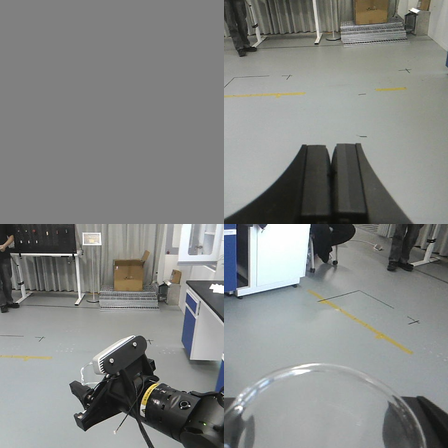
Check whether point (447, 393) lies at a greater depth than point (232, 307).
No.

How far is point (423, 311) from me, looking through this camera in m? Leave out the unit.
2.71

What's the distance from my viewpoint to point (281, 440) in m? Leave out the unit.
0.11

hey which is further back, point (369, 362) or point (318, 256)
point (318, 256)

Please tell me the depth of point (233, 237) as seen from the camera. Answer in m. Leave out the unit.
2.03

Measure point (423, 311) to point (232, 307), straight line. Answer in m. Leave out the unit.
1.61

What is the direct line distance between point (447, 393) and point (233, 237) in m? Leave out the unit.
1.68

